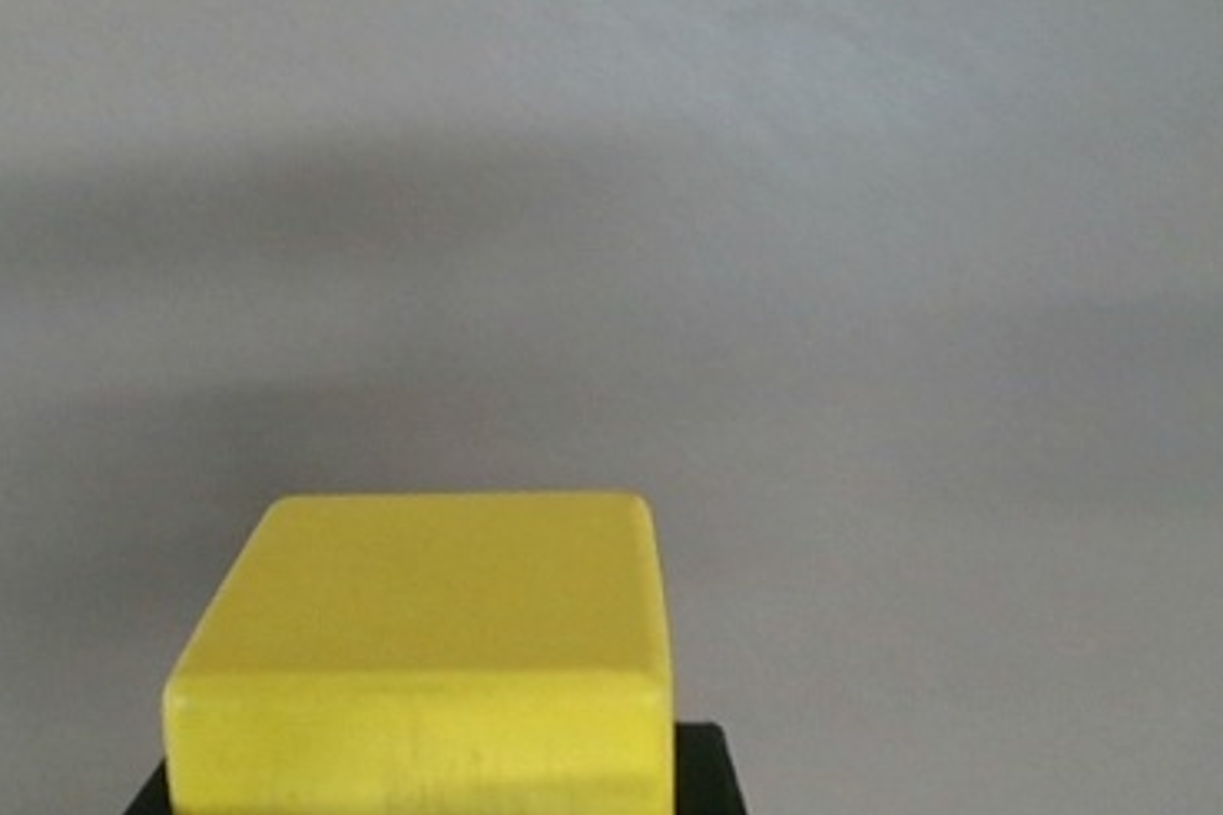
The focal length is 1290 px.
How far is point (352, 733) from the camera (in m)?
0.119
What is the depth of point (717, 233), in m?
0.319
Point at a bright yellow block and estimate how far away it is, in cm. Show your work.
Position in the image: (415, 697)
Edge pixels: (174, 796), (671, 796)
Size in the image = 671 - 174 = 497 px
True size ≈ 4.8 cm
Distance from the camera = focal length * true size / size in the image = 1290 * 4.8 / 497 = 12.5 cm
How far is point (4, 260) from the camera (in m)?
0.323
